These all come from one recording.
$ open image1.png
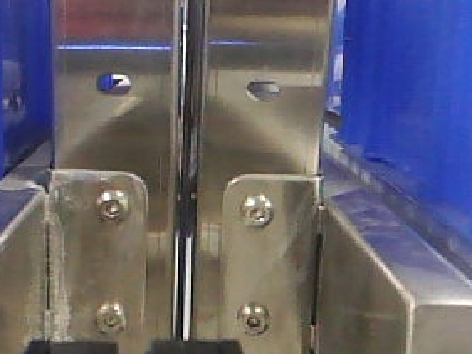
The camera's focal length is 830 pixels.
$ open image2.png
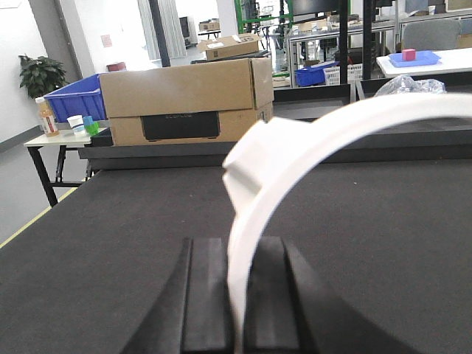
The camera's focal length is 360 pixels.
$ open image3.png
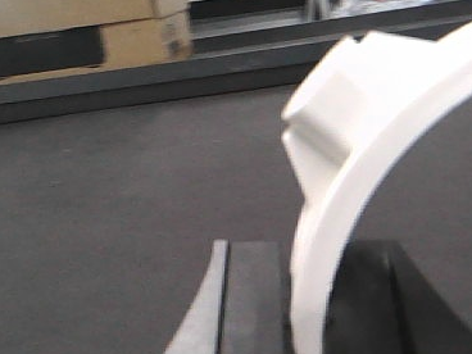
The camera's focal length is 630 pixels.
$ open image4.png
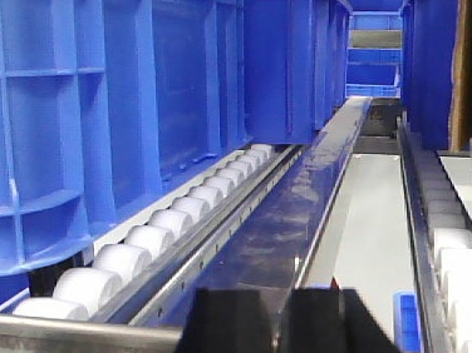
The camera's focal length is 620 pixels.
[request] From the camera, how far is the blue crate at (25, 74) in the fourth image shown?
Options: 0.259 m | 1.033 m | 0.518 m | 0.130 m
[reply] 0.259 m
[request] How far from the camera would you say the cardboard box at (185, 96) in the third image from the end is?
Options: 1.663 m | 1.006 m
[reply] 1.006 m
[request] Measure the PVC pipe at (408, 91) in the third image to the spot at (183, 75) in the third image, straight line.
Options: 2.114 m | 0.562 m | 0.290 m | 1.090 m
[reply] 1.090 m
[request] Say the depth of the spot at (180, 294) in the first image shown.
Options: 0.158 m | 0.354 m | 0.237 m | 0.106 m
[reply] 0.354 m
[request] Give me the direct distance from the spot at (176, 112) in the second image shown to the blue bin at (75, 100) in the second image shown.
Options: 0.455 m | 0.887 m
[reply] 0.887 m
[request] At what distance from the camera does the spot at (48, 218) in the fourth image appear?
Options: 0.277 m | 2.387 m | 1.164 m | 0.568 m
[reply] 0.277 m
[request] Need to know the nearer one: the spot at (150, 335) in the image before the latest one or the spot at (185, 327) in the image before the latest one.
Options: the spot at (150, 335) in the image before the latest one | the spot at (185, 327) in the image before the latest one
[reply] the spot at (185, 327) in the image before the latest one
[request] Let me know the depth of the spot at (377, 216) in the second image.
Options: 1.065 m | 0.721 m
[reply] 0.721 m
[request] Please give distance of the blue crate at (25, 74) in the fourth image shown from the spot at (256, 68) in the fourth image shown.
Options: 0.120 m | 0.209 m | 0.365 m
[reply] 0.365 m
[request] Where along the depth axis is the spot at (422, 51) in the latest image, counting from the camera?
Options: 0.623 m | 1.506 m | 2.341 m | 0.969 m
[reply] 0.623 m
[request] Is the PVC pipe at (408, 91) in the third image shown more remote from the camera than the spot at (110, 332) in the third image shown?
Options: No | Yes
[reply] No
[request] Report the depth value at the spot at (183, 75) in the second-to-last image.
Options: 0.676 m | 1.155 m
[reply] 1.155 m
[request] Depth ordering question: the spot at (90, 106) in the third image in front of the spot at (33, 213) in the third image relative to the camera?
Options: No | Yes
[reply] No
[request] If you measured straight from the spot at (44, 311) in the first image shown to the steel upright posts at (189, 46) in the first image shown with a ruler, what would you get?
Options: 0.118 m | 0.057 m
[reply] 0.118 m
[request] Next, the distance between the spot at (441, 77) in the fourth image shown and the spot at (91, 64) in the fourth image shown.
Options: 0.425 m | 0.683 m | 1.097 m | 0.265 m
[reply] 0.425 m
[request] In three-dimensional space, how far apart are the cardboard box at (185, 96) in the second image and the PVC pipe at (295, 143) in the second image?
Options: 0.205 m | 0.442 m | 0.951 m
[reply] 0.951 m
